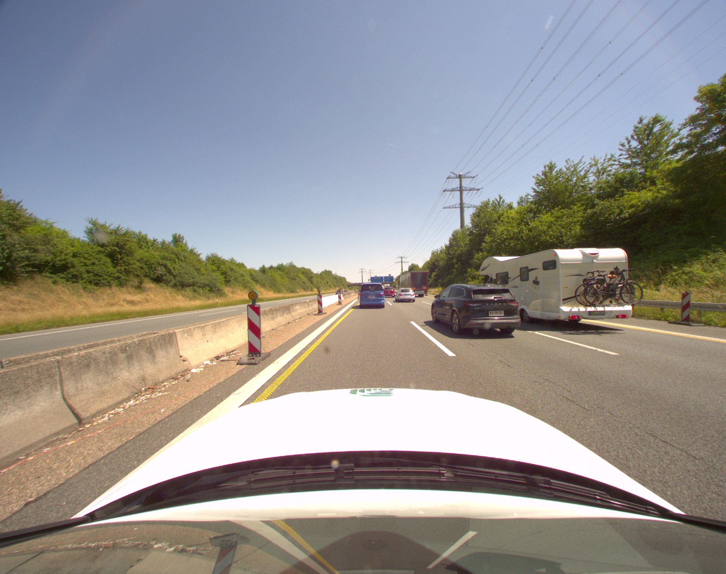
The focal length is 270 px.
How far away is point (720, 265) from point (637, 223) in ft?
29.0

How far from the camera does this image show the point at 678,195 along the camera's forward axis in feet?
58.0

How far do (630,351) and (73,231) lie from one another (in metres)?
41.1

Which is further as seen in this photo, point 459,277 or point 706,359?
point 459,277

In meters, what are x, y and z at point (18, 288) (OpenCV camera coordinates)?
(-27.74, 0.24, 21.52)

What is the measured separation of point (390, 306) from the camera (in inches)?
864

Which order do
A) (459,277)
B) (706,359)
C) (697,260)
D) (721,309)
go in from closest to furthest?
(706,359) → (721,309) → (697,260) → (459,277)

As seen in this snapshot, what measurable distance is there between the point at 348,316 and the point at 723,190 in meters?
22.0

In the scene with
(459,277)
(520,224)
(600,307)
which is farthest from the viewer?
(459,277)

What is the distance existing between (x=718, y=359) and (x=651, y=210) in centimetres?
2022

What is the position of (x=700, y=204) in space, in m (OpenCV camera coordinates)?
(23.28, -5.59, 19.05)

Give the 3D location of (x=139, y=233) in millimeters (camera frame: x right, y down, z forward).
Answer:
(-38636, -8741, 45928)

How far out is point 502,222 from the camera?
34.3 meters

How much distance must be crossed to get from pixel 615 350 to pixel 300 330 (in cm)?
885

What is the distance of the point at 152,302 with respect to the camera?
30869mm

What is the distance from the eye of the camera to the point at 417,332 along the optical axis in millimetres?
8942

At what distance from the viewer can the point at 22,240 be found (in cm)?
2216

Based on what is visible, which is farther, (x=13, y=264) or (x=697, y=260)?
(x=13, y=264)

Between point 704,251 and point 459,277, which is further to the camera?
point 459,277

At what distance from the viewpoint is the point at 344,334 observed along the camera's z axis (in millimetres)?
8758

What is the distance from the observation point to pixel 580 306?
8.58 meters

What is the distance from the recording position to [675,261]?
52.0 ft

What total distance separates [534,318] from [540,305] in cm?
75
